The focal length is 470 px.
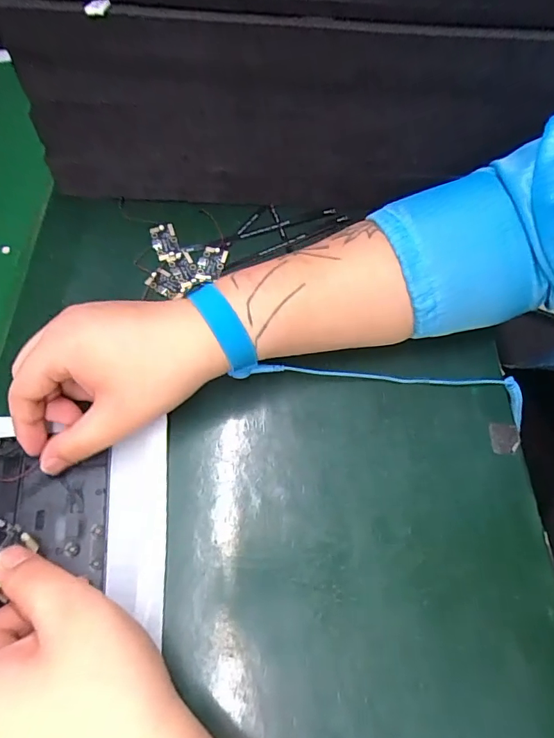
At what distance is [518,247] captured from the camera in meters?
0.328

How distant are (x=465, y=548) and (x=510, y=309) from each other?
178 mm

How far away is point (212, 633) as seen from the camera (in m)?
0.279

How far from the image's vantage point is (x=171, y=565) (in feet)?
0.965

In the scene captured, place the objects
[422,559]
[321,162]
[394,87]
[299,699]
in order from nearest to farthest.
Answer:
1. [299,699]
2. [422,559]
3. [394,87]
4. [321,162]

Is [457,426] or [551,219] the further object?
[457,426]

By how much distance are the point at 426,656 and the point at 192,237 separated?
0.364m

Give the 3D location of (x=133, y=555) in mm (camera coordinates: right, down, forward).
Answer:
(-91, 118, 294)

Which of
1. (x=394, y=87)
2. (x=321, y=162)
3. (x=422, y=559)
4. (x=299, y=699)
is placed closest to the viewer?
(x=299, y=699)

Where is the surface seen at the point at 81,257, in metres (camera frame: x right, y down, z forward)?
(-0.178, -0.101, 0.425)

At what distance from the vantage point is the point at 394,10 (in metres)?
0.306

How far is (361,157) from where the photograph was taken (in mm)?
396

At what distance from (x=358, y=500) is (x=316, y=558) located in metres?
0.048

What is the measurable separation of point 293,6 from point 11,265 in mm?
312

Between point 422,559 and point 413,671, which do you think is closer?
point 413,671

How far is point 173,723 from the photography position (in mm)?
209

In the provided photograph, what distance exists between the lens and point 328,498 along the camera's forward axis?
12.60 inches

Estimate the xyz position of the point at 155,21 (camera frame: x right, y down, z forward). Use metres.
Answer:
(-0.082, -0.235, 0.315)

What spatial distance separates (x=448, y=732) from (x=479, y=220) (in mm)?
319

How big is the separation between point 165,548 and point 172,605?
3.3cm

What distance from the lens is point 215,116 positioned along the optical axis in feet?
1.193

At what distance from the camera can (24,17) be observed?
0.312m

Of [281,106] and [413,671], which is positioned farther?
[281,106]
